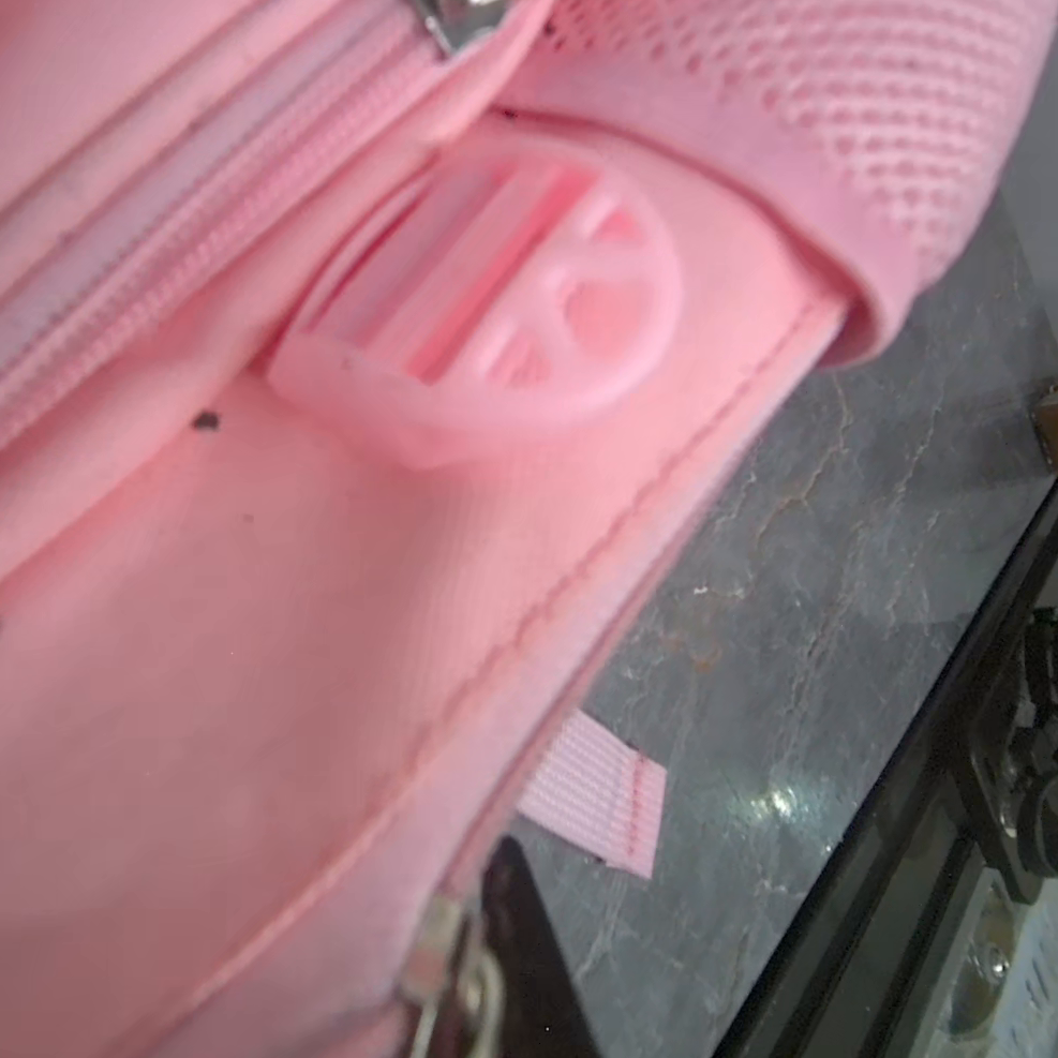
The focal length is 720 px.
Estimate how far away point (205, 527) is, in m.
0.076
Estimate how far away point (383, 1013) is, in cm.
6.3
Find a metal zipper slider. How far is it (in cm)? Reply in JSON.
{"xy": [449, 982], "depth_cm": 6.9}
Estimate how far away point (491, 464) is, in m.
0.073
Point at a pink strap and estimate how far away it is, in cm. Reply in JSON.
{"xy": [592, 799], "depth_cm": 17.5}
